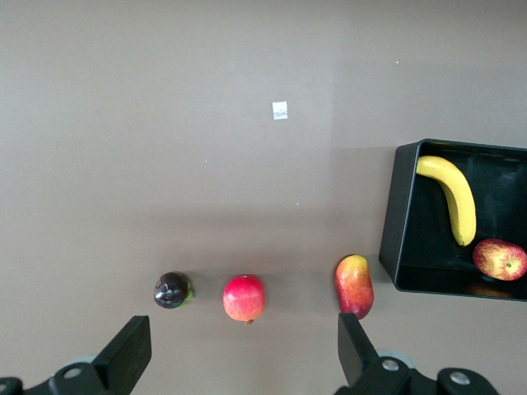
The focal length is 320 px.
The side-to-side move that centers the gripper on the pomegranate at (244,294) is 2.8 centimetres to the left.
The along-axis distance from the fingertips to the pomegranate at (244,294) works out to 37.1 centimetres.
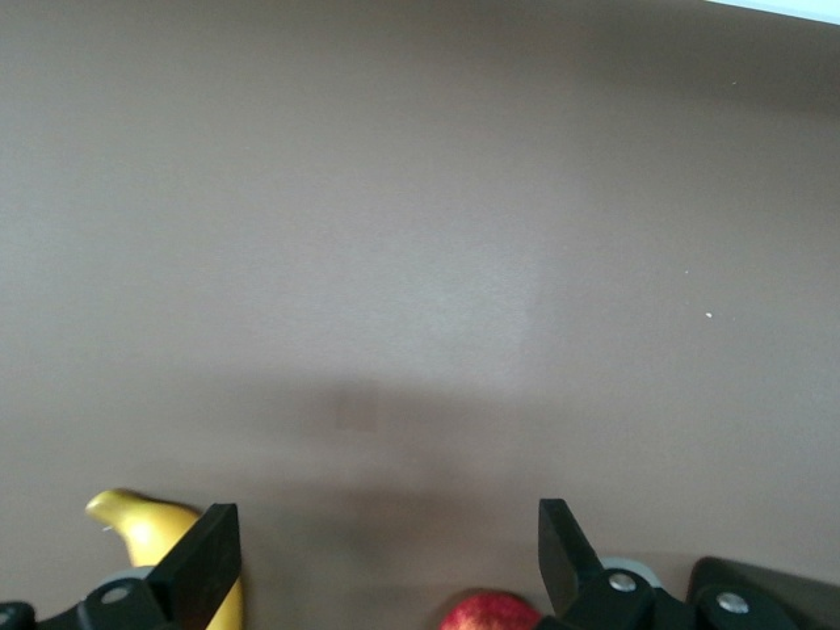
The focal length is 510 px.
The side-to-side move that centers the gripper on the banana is 13.6 centimetres to the left.
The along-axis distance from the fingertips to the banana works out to 10.0 centimetres.
